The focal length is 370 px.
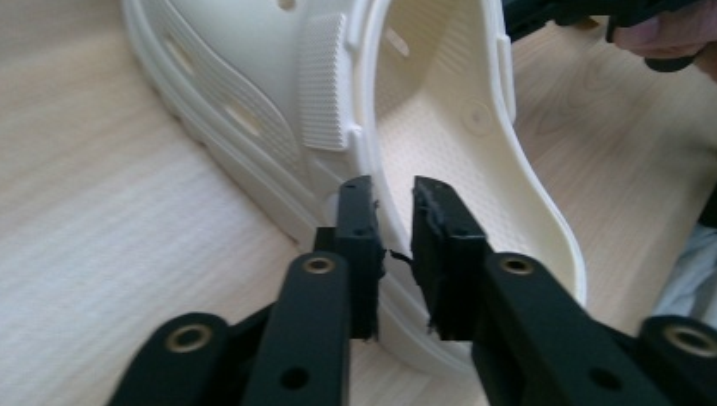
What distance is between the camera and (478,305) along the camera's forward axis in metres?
0.078

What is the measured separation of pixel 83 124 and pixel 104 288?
7.0cm

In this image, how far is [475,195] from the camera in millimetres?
165

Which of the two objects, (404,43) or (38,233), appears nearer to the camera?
(38,233)

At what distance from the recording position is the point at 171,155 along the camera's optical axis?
0.529 feet

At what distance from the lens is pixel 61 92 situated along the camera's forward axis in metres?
0.154

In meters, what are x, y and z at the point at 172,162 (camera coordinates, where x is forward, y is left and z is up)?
(0.161, 0.081, 0.018)

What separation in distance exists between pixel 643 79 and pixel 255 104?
1.124 ft

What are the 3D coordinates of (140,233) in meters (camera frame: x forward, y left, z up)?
(0.147, 0.087, -0.012)

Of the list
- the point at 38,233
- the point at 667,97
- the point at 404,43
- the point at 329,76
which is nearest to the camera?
the point at 329,76

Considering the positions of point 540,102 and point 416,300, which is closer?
point 416,300

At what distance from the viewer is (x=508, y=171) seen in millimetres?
158

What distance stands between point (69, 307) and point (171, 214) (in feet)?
0.155

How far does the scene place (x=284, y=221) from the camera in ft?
0.516

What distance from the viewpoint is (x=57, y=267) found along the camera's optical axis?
134mm

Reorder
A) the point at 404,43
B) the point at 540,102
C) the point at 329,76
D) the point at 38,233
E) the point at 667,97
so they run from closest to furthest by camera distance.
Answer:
the point at 329,76, the point at 38,233, the point at 404,43, the point at 540,102, the point at 667,97

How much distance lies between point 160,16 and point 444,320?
0.146m

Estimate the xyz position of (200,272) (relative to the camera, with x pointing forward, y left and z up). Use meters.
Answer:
(0.150, 0.064, -0.028)

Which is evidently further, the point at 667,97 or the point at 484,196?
the point at 667,97

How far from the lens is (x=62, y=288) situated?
13.3cm

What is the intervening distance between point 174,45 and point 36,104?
6.5 cm

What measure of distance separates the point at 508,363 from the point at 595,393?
0.022m

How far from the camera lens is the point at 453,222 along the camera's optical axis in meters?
0.082
